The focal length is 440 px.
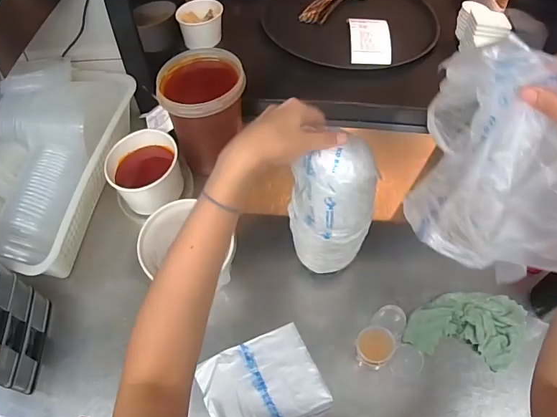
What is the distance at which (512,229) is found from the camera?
296 mm

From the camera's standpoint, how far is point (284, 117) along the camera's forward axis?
39.6 cm

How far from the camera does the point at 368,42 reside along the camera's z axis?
83.2 cm

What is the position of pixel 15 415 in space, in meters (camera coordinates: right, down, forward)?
(-0.437, 0.326, 0.563)

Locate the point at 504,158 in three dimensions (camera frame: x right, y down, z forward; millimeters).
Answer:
(159, -36, 282)

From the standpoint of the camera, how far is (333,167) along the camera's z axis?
435 millimetres

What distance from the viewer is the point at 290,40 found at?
35.67 inches

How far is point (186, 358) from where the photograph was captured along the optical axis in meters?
0.35

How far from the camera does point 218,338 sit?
25.39 inches

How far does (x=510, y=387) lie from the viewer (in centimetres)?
54.1

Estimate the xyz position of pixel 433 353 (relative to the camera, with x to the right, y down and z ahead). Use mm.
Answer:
(217, 211, 582)

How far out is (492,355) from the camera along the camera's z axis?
1.854 ft

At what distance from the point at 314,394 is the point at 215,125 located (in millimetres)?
416
